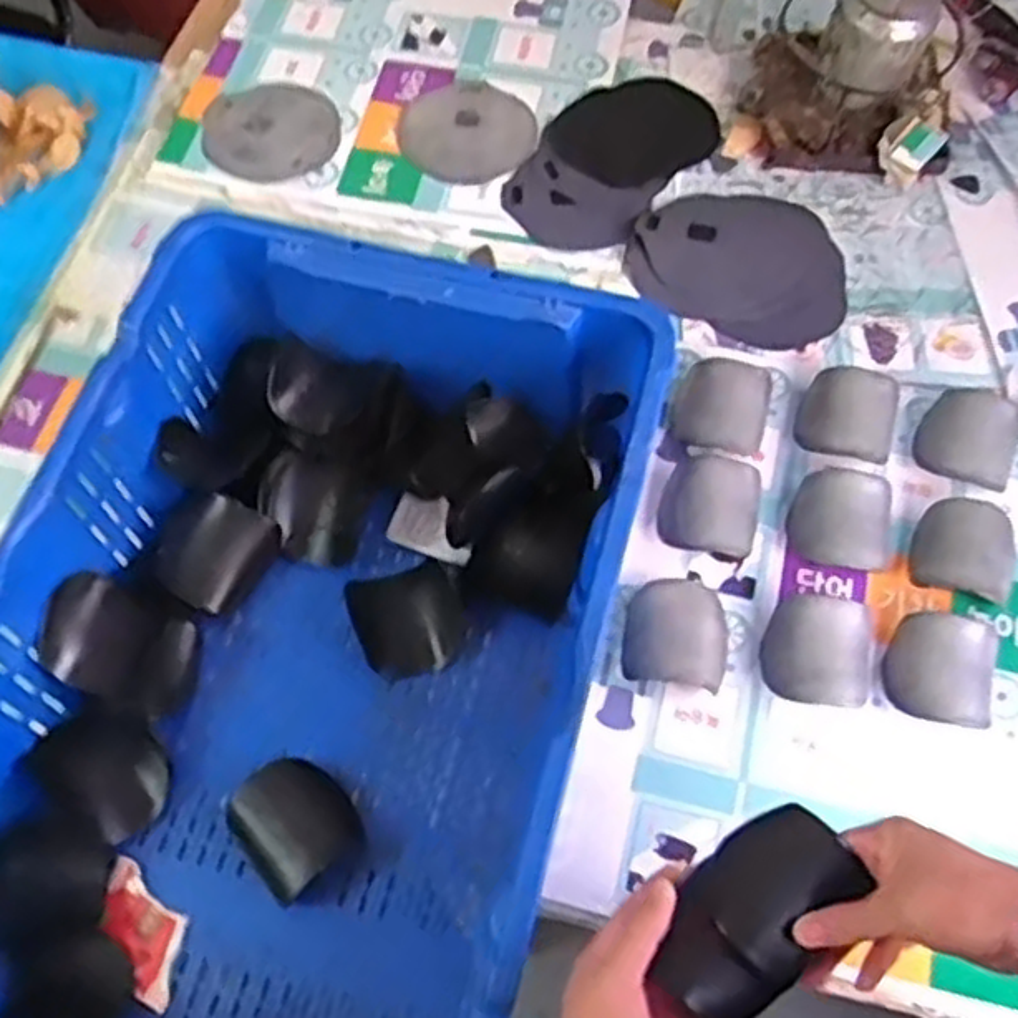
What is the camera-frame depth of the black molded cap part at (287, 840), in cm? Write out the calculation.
Edge pixels: (258, 768), (331, 871)
True size across the view ≈ 9.5 cm
Size in pixels = √((331 - 258)² + (871 - 768)²) = 126 px
Focal length ≈ 1040 px
Depth = focal length · true size / size in pixels = 1040 · 9.5 / 126 = 78.4 cm
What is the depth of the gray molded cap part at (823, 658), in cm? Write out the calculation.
Edge pixels: (759, 650), (874, 650)
True size across the view ≈ 9.7 cm
Size in pixels = 874 - 759 = 115 px
Depth = focal length · true size / size in pixels = 1040 · 9.7 / 115 = 87.7 cm
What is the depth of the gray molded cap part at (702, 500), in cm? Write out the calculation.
Edge pixels: (723, 456), (699, 552)
True size across the view ≈ 8.8 cm
Size in pixels = √((723 - 699)² + (552 - 456)²) = 99 px
Depth = focal length · true size / size in pixels = 1040 · 8.8 / 99 = 92.4 cm
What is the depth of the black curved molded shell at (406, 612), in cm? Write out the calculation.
Edge pixels: (356, 636), (465, 604)
True size across the view ≈ 9.4 cm
Size in pixels = √((465 - 356)² + (636 - 604)²) = 114 px
Depth = focal length · true size / size in pixels = 1040 · 9.4 / 114 = 85.8 cm
